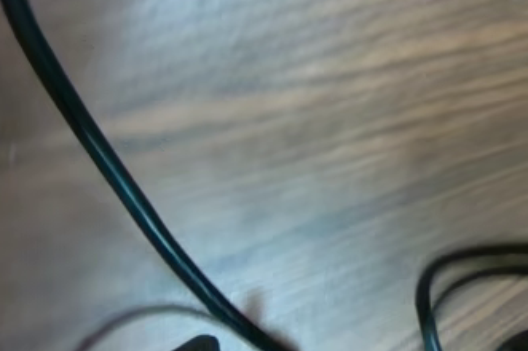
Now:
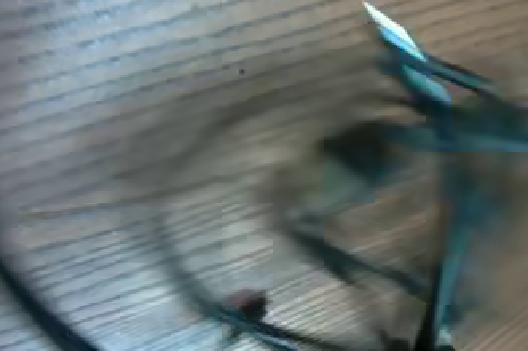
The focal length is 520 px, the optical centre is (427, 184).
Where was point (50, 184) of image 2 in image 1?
[272, 60]
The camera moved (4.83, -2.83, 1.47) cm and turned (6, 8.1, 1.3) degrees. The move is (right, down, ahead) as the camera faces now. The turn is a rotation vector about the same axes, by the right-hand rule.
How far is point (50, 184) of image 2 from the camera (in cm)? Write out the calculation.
In image 1: (272, 60)
Lens distortion: too large to triangulate
Estimated depth ≈ 19.9 cm
